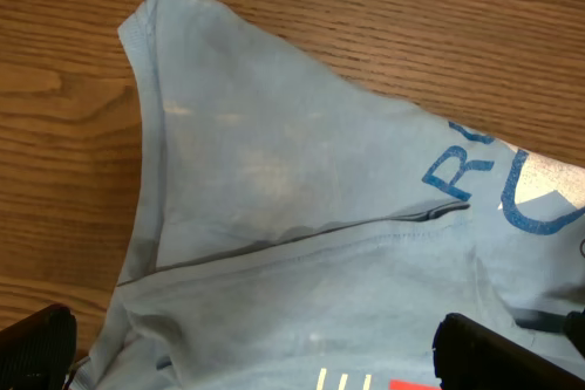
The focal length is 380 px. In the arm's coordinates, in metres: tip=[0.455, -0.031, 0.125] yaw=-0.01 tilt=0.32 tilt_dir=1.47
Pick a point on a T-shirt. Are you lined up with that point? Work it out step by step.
T-shirt: pixel (344, 220)
Spot straight below the gripper: (250, 221)
Gap right in the picture ≈ 0.053 m
Gap up in the picture ≈ 0.002 m
Picture right, in the arm's axes = (cos(yaw), sin(yaw)) = (cos(-0.01), sin(-0.01)) = (1.000, -0.010)
Picture up, in the arm's axes = (-sin(yaw), cos(yaw)) = (0.010, 1.000)
Move = gap right × picture right + gap up × picture up = 0.053 × (1.000, -0.010) + 0.002 × (0.010, 1.000) = (0.053, 0.001) m
Goal = tip + move = (0.455, -0.031) + (0.053, 0.001) = (0.508, -0.030) m
Distance to move = √(0.053² + 0.001²) = 0.053 m
Lined up (within 0.02 m)? 0.053 ≥ 0.02, so no
